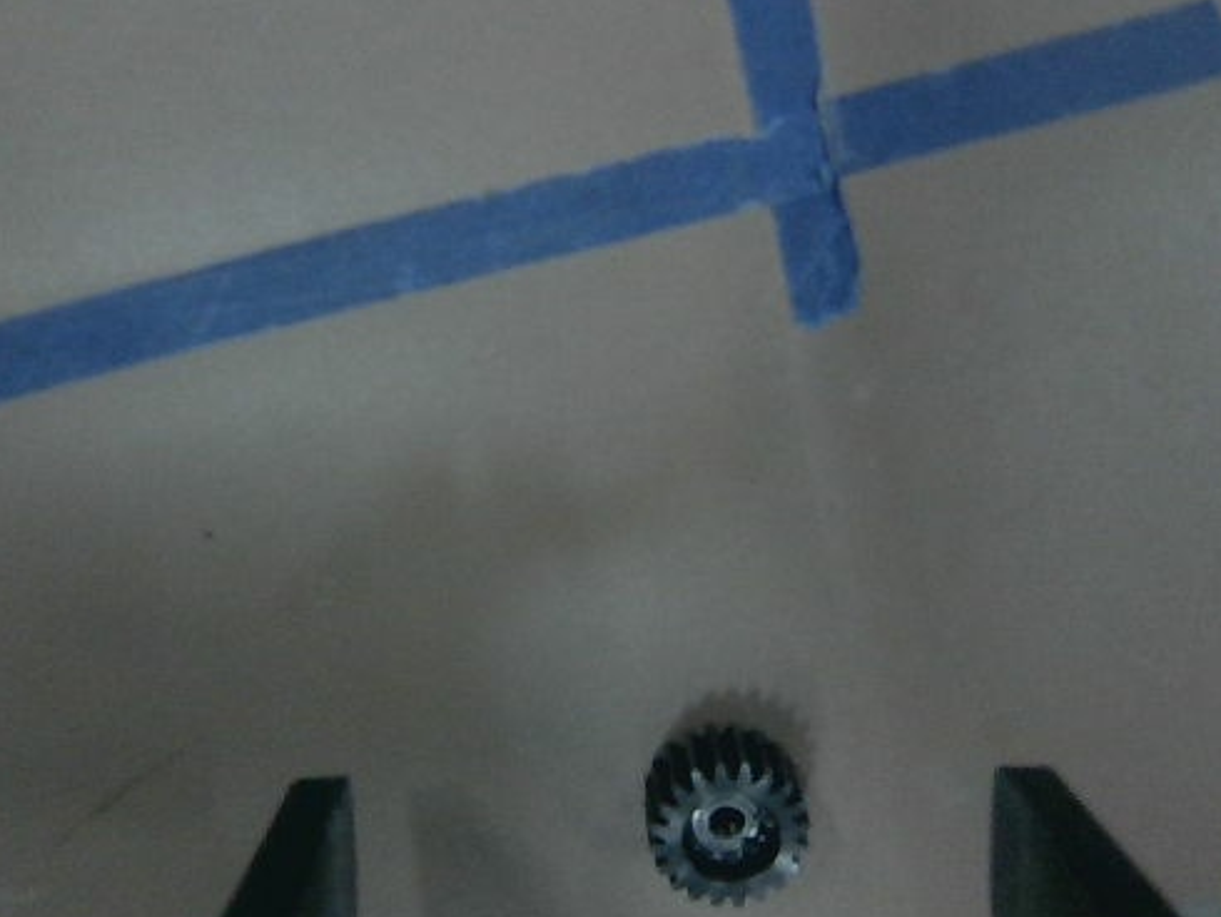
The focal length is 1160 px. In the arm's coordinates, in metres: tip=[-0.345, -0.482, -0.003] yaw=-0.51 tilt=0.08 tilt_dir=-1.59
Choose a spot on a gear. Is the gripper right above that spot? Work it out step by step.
Gear: at (728, 813)
Where the gripper would land: (667, 807)
Gap right in the picture ~ 0.009 m
Gap up in the picture ~ -0.001 m
Picture right, in the arm's axes = (cos(yaw), sin(yaw)) = (cos(-0.51), sin(-0.51)) = (0.873, -0.488)
Picture up, in the arm's axes = (-sin(yaw), cos(yaw)) = (0.488, 0.873)
Move = gap right * picture right + gap up * picture up = 0.009 * (0.873, -0.488) + (-0.001) * (0.488, 0.873) = (0.007, -0.005) m
Goal = tip + move = (-0.345, -0.482) + (0.007, -0.005) = (-0.338, -0.487) m
Length of the move = sqrt(0.007**2 + (-0.005)**2) = 0.009 m
Lined up (within 0.02 m)? 0.009 < 0.02, so yes
